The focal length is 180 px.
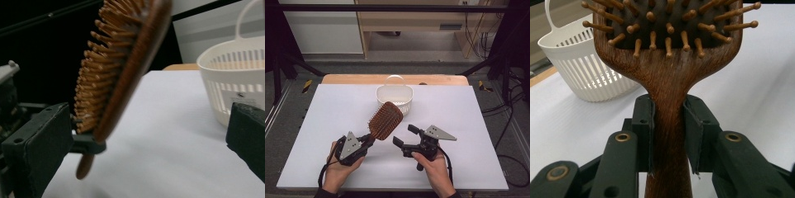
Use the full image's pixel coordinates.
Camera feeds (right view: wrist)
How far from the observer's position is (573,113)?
272 mm

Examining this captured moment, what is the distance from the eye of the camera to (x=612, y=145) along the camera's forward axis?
0.062 metres

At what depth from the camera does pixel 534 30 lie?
1139 millimetres

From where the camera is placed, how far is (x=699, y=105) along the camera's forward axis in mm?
87

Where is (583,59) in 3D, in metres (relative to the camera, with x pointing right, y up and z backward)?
(-0.101, 0.050, -0.222)

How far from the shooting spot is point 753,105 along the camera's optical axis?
0.225 meters

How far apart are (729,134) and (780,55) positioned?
28.0 centimetres

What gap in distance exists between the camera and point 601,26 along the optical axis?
3.04 inches

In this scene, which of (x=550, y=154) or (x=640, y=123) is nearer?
(x=640, y=123)

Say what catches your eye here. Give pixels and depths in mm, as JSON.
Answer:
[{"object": "white slatted plastic basket", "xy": [577, 62], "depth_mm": 225}]

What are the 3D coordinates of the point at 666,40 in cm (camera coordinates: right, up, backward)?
(0.2, 2.6, -8.1)

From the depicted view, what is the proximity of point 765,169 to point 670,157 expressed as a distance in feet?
0.132

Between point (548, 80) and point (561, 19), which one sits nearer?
point (548, 80)

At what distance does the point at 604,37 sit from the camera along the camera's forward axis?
8.3cm

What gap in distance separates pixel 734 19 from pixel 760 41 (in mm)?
289

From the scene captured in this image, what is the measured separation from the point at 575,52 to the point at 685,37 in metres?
0.181

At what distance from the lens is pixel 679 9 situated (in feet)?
0.263

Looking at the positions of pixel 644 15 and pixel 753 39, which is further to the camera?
pixel 753 39
